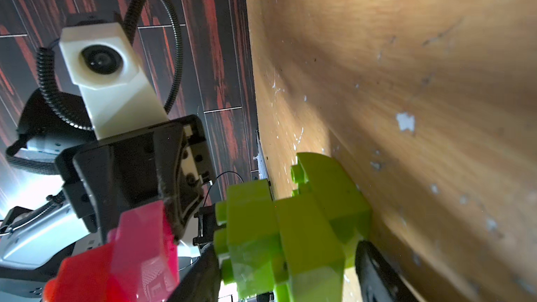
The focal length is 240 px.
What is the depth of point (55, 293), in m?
0.089
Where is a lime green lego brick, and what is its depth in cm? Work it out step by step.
Location: (311, 246)
Edges: (287, 263), (344, 254)
Apparent span = √((344 - 287)² + (263 - 254)²) = 58 px
Real span ≈ 1.8 cm
Depth = focal length · real span / apparent span = 240 · 1.8 / 58 = 7.4 cm
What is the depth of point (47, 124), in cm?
20.5
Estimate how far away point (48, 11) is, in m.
0.550
